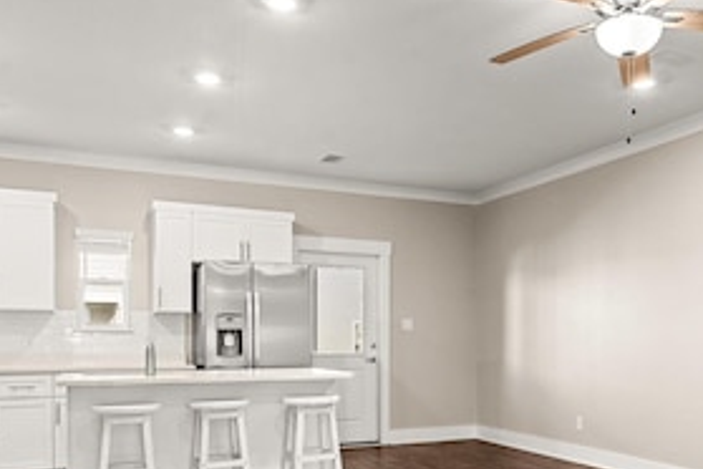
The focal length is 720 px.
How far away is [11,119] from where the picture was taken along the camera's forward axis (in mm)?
5995

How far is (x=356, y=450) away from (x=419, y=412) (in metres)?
0.87

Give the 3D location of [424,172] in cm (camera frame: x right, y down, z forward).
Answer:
(76, -59, 728)

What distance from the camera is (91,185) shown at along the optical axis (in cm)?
688

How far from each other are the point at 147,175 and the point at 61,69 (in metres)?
2.15

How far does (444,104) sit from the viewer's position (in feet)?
17.3

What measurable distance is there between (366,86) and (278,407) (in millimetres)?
2190

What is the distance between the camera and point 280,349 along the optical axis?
19.8ft

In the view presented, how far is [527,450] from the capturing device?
22.5 ft

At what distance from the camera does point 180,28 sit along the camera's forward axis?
168 inches

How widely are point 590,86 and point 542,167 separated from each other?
218 cm

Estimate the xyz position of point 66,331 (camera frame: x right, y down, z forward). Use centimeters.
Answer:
(-241, 88, 659)

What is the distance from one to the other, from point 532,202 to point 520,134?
143 centimetres

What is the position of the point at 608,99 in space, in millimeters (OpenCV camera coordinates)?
(1818, -934, 5025)

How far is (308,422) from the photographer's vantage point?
488 centimetres

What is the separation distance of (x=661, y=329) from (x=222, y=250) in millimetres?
3898

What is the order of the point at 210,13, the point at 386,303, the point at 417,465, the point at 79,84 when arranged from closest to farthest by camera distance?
the point at 210,13, the point at 79,84, the point at 417,465, the point at 386,303

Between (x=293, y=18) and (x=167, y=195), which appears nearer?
(x=293, y=18)

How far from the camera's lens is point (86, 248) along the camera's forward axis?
6.78 meters

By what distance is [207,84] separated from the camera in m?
5.10

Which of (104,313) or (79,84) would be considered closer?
(79,84)

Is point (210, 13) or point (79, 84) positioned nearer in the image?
point (210, 13)

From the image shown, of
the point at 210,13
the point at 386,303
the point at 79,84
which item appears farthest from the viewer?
the point at 386,303
